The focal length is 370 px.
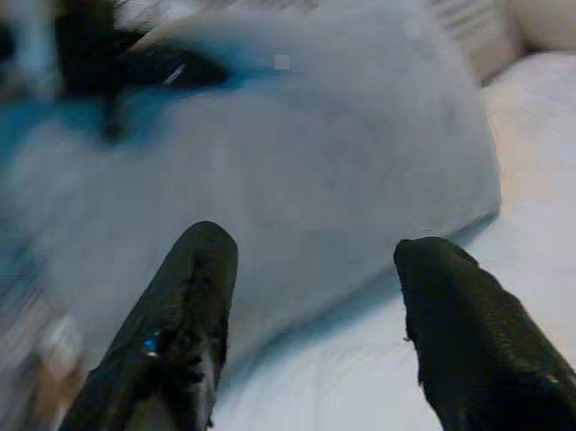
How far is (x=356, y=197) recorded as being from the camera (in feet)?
0.962

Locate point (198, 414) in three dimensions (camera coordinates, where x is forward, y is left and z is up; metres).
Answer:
(0.066, 0.016, -0.035)

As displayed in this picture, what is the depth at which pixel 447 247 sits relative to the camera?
8.7cm

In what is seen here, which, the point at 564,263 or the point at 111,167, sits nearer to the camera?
the point at 111,167

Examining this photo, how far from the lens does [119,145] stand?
0.247 meters

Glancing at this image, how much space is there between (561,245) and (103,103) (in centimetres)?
41.1

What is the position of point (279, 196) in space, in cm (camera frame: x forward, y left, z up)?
(27.1, 0.6, 1.4)

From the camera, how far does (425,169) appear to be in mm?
314

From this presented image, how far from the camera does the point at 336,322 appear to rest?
0.309 meters

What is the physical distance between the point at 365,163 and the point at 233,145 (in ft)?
0.345

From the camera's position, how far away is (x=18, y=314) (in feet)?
0.884

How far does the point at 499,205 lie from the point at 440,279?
369 millimetres

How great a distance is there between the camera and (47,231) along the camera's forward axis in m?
0.249

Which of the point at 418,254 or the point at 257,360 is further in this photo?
the point at 257,360

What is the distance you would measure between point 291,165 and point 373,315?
0.143 metres

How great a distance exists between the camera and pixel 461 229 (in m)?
0.389

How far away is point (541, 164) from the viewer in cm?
47.7

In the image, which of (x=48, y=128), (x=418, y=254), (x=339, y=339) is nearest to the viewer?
(x=418, y=254)

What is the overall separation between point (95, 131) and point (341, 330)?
0.760ft

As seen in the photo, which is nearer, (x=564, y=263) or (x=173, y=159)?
(x=173, y=159)

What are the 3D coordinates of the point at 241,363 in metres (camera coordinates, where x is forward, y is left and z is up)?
(0.287, 0.036, -0.114)

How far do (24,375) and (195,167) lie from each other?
20.1cm

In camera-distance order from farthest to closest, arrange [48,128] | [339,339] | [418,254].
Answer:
1. [339,339]
2. [48,128]
3. [418,254]
